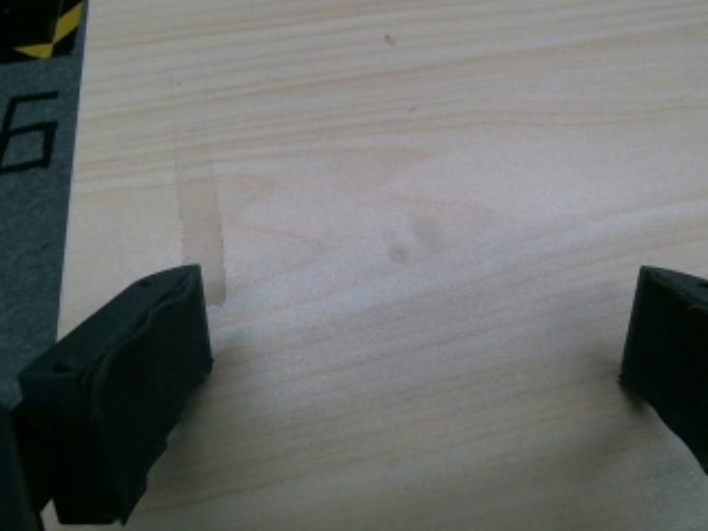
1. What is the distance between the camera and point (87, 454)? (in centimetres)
6.3 cm.
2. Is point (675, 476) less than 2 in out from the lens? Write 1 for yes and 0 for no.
0
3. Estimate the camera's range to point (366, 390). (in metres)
0.096 m.
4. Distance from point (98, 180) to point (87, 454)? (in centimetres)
8.3 cm.
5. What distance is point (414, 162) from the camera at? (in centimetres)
12.3 cm.
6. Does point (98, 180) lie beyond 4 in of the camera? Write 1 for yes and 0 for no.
1
